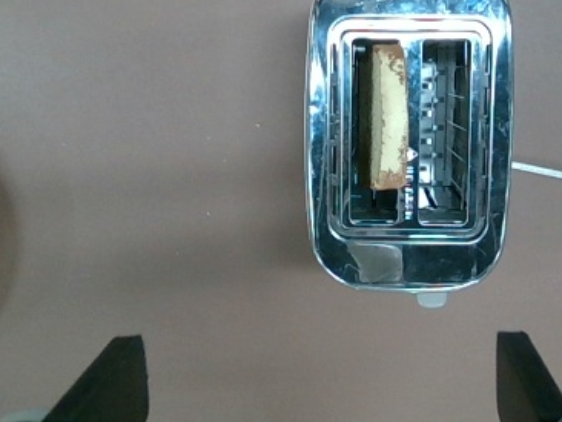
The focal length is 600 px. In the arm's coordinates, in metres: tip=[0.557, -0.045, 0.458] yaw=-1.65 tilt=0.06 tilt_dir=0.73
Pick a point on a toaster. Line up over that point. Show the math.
Toaster: pixel (410, 151)
Spot straight below the gripper: (360, 175)
Gap right in the image ≈ 0.037 m
Gap up in the image ≈ 0.022 m
Image right, in the arm's axes = (cos(yaw), sin(yaw)) = (cos(-1.65), sin(-1.65)) = (-0.079, -0.997)
Image up, in the arm's axes = (-sin(yaw), cos(yaw)) = (0.997, -0.079)
Move = gap right × image right + gap up × image up = 0.037 × (-0.079, -0.997) + 0.022 × (0.997, -0.079) = (0.019, -0.039) m
Goal = tip + move = (0.557, -0.045) + (0.019, -0.039) = (0.576, -0.084) m
Distance to move = √(0.019² + (-0.039)²) = 0.043 m
Lined up to begin with (within 0.02 m)? 0.043 ≥ 0.02, so no
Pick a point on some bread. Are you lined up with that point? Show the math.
Bread: pixel (389, 112)
Spot straight below the gripper: (360, 175)
Gap right in the image ≈ 0.022 m
Gap up in the image ≈ 0.051 m
Image right, in the arm's axes = (cos(yaw), sin(yaw)) = (cos(-1.65), sin(-1.65)) = (-0.079, -0.997)
Image up, in the arm's axes = (-sin(yaw), cos(yaw)) = (0.997, -0.079)
Move = gap right × image right + gap up × image up = 0.022 × (-0.079, -0.997) + 0.051 × (0.997, -0.079) = (0.049, -0.026) m
Goal = tip + move = (0.557, -0.045) + (0.049, -0.026) = (0.606, -0.071) m
Distance to move = √(0.049² + (-0.026)²) = 0.055 m
Lined up (within 0.02 m)? 0.055 ≥ 0.02, so no
